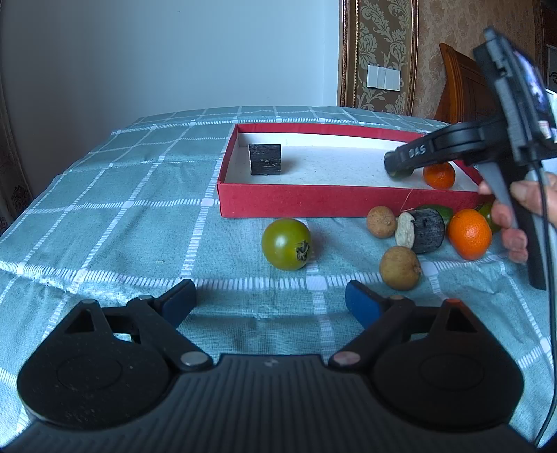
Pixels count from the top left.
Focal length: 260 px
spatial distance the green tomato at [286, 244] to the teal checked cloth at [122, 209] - 187 millimeters
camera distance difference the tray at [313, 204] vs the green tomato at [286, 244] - 53 millimeters
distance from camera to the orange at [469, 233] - 162 millimeters
